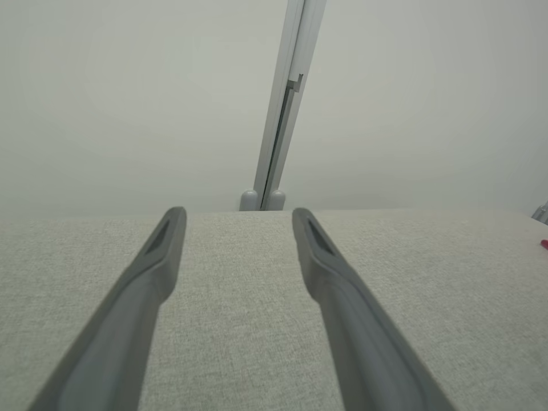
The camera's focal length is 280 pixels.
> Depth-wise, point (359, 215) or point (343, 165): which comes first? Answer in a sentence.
Out of point (359, 215) and point (343, 165), closest to the camera is point (359, 215).
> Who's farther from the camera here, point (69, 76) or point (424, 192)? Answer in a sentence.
In this photo, of point (69, 76) and point (424, 192), the more distant one is point (424, 192).
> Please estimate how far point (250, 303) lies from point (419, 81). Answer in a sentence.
The Euclidean distance from point (250, 303) to point (419, 81) measures 63 cm.
